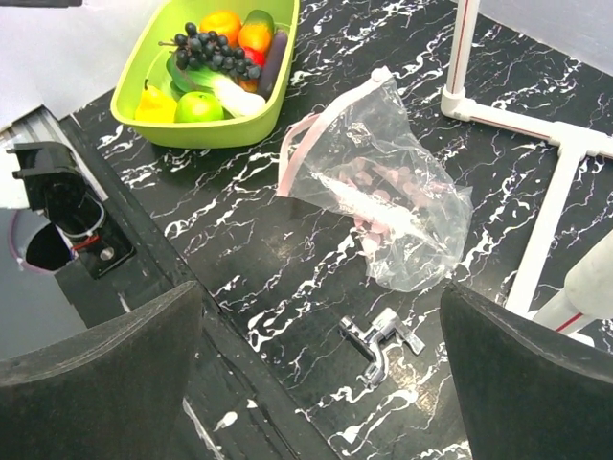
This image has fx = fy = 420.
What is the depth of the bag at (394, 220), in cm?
52.0
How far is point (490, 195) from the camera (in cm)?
58.4
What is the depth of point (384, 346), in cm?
49.7
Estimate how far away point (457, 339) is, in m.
0.13
